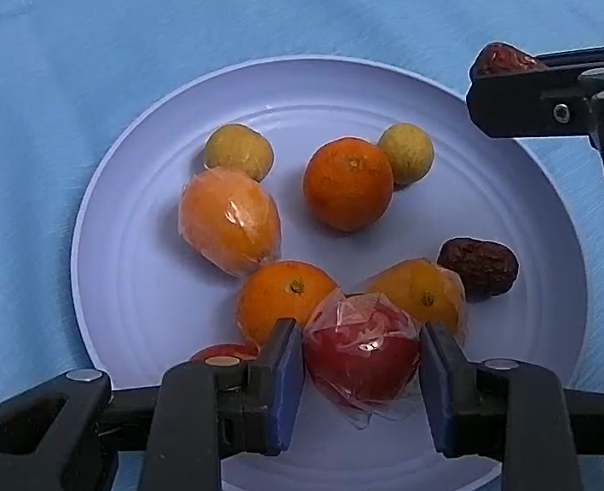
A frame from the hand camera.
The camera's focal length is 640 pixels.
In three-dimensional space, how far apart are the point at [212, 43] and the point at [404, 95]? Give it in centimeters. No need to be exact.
10
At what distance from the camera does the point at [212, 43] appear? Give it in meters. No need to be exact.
0.31
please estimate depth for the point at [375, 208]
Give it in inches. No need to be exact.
10
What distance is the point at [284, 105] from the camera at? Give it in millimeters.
283
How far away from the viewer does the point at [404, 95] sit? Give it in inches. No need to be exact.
11
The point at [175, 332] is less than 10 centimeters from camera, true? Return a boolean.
false
